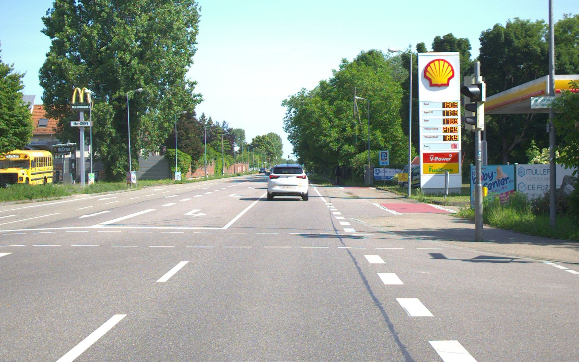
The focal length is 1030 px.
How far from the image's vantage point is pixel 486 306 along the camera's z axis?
11.3 m

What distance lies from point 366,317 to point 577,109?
43.9ft

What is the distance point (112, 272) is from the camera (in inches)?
579

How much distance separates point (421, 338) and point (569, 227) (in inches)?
567

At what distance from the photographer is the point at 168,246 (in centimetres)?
1948

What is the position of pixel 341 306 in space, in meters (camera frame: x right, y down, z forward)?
(0.59, 1.41, 11.34)

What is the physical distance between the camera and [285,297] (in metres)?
11.9

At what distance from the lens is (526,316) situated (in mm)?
10478

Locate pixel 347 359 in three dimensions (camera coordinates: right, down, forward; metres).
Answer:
(0.48, 1.43, 8.18)

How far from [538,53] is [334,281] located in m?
69.0

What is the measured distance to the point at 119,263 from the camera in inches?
631

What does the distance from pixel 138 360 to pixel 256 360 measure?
3.03ft

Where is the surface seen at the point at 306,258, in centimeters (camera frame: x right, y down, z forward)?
(32, 132, 1706)

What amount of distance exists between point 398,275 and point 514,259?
3.32m

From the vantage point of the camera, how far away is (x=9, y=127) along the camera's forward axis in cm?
5738

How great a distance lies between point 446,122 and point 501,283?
125 feet

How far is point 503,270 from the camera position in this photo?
15.4 m

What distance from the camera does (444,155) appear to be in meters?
51.1

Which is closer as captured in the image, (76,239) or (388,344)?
(388,344)

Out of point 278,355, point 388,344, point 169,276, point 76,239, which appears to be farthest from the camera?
point 76,239

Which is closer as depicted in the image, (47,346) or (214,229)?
(47,346)

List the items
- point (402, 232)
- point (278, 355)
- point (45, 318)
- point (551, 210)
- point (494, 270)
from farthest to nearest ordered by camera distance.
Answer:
point (551, 210)
point (402, 232)
point (494, 270)
point (45, 318)
point (278, 355)

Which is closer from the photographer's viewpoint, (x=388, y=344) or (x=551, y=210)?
(x=388, y=344)
